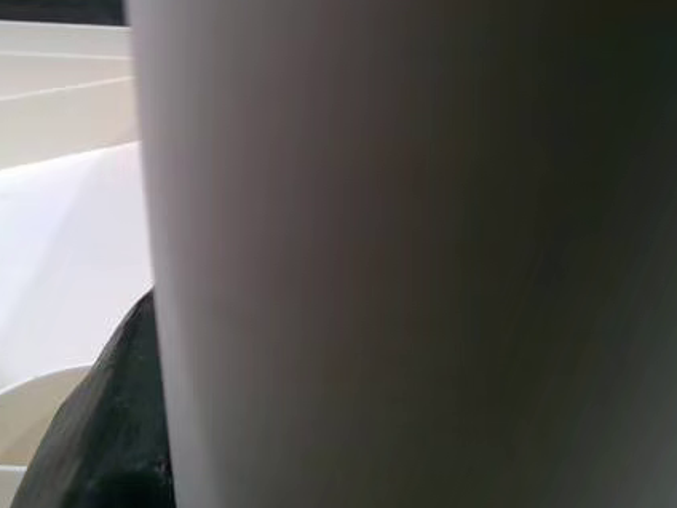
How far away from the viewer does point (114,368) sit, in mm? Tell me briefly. The depth of point (114,368) is 67 millimetres.
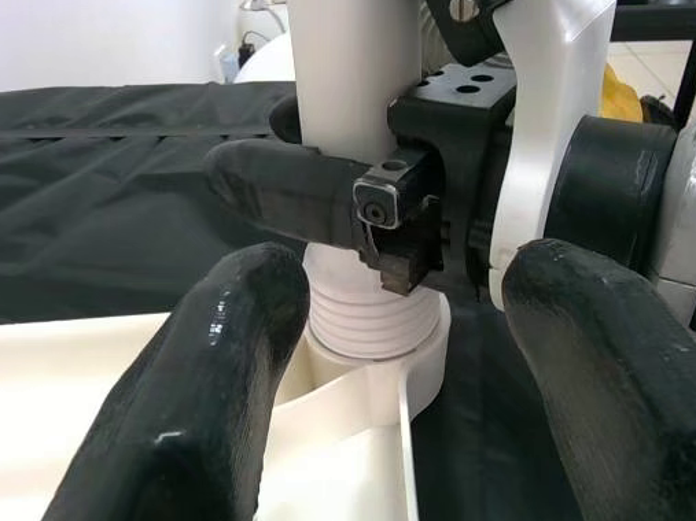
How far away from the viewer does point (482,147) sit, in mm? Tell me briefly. The depth of point (482,147) is 124 millimetres.
